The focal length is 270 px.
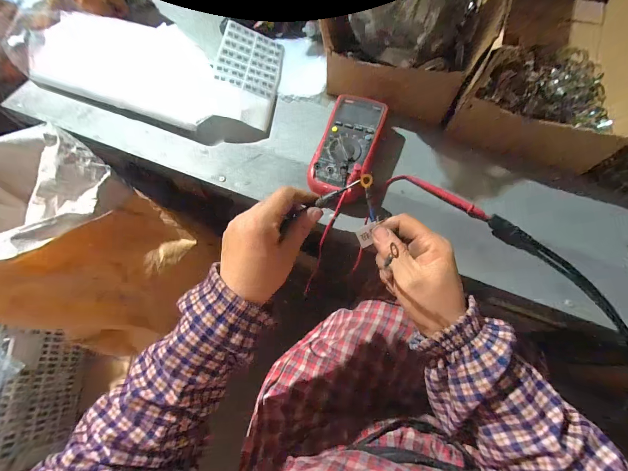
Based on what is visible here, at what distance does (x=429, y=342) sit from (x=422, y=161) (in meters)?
0.292

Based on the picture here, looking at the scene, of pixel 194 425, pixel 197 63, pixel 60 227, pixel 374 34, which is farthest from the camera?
pixel 197 63

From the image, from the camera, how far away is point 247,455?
0.384 metres

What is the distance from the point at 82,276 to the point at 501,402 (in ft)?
1.910

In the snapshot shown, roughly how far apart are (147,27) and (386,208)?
0.531 m

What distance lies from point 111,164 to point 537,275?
685 millimetres

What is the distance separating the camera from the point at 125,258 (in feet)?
1.593

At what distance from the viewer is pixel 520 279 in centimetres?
35.7

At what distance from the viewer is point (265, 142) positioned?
0.441 m

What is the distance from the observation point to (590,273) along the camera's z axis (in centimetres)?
39.0

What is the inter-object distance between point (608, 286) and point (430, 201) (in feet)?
0.879

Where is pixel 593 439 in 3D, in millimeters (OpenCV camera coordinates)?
(220, 160, 212)

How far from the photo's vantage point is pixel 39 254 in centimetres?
38.5

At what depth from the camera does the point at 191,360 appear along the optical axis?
24.3 cm

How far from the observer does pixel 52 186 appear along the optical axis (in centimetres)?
43.3

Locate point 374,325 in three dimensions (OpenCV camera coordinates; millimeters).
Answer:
(97, 143, 431)

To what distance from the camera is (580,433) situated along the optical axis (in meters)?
0.212

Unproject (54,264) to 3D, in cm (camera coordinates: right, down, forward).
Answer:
(-38.7, 4.3, 40.4)

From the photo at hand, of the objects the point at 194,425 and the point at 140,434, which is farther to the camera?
the point at 194,425

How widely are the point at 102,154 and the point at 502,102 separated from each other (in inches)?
26.19

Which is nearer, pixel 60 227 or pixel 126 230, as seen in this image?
pixel 60 227

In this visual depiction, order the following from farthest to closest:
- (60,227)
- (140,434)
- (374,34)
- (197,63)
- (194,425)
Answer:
(197,63)
(60,227)
(374,34)
(194,425)
(140,434)

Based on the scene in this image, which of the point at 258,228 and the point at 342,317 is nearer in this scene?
the point at 258,228
